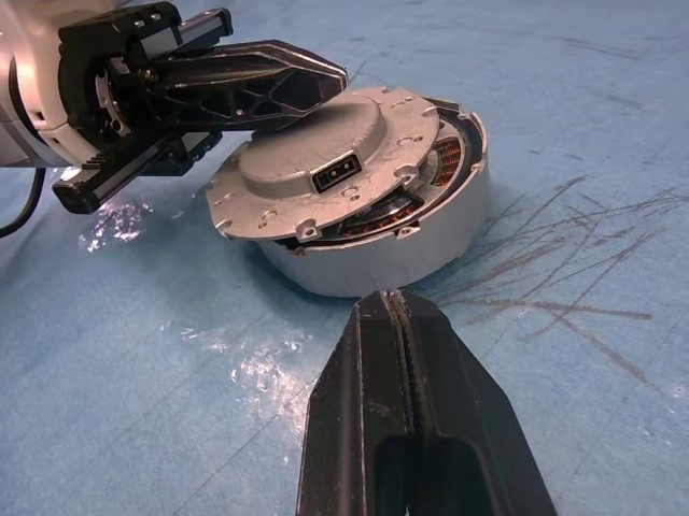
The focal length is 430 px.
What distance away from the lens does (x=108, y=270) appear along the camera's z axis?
0.718 feet

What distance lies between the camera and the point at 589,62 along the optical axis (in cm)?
22.1

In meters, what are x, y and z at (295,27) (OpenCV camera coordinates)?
(-0.041, -0.213, 0.385)

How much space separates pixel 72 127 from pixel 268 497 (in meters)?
0.149

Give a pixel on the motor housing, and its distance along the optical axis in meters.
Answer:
[399,253], 0.132 meters

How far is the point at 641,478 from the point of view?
0.102 m

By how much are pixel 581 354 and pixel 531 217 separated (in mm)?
58

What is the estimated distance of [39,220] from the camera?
0.882 feet

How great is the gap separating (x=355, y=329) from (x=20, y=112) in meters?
0.168

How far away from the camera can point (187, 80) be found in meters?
0.154

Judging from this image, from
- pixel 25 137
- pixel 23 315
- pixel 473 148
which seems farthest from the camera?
pixel 23 315

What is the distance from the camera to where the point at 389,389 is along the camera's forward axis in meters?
0.064

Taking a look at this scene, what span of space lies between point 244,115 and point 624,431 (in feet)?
0.508

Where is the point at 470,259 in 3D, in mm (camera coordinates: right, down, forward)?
(48, 0, 157)

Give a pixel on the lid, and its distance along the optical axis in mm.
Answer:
(324,171), 138 mm

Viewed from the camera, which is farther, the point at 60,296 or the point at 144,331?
the point at 60,296

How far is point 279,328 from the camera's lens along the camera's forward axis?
164 mm

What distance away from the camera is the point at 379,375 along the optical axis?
0.066 m

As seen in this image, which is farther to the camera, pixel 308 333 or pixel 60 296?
pixel 60 296
